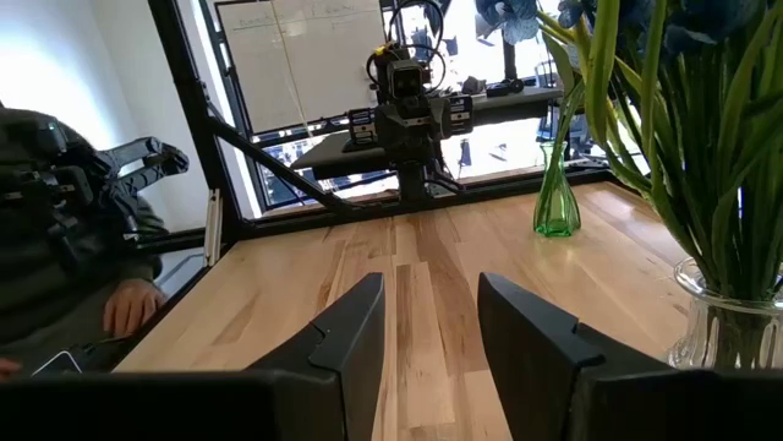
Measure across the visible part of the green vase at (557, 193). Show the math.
Physical size: about 12.1 cm
Edges: (557, 150), (557, 235)
Size in the image = 235 - 150 = 85 px
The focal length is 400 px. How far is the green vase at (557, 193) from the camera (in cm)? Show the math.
Depth = focal length * physical size / size in the image = 400 * 12.1 / 85 = 56.9 cm
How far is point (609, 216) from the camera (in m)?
0.596
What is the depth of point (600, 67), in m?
0.135
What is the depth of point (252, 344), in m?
0.433
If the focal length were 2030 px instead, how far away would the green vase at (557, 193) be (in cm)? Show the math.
Depth = focal length * physical size / size in the image = 2030 * 12.1 / 85 = 289.0 cm
